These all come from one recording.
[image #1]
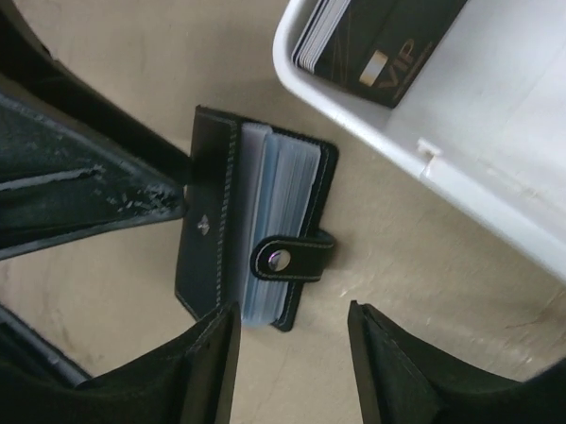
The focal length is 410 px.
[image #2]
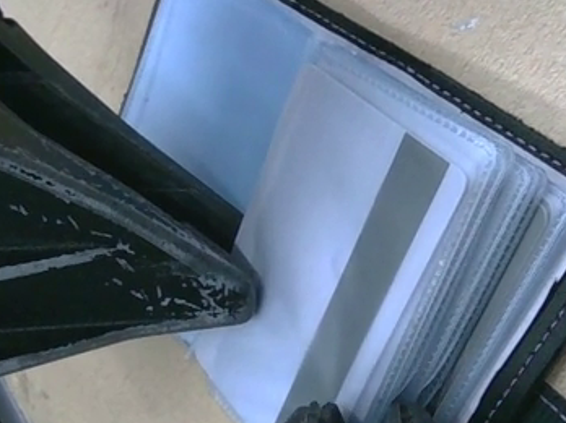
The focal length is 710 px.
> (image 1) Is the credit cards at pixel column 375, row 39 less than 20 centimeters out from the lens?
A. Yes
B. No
A
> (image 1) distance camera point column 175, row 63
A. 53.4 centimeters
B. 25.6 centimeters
B
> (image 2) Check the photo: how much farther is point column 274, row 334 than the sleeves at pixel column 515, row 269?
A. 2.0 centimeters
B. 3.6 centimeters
B
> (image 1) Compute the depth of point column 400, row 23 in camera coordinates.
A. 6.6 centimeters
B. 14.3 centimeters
B
